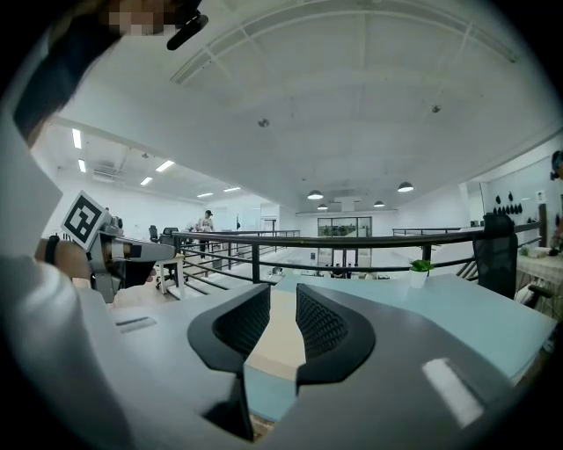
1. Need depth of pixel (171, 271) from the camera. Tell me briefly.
1.97 m.
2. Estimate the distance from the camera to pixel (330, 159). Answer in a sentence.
Pixel (330, 159) sits about 3.85 m away.
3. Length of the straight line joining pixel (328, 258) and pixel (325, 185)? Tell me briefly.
Looks like 4.18 m.
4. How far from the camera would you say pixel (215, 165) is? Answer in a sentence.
It's 2.42 m away.
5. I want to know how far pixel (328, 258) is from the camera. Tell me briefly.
Looks like 7.17 m.
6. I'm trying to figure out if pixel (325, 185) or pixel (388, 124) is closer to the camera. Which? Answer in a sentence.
Pixel (388, 124) is the nearer one.
